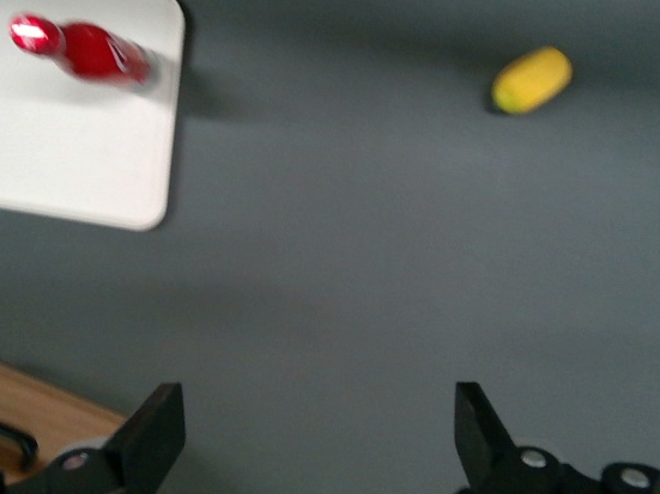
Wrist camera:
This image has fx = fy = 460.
the tray at column 52, row 147 ↔ the spot at pixel column 619, row 95 distance: 67 cm
depth at the tray at column 52, row 147: 53 cm
range the spot at pixel column 10, row 4 to the spot at pixel column 133, row 5: 13 cm
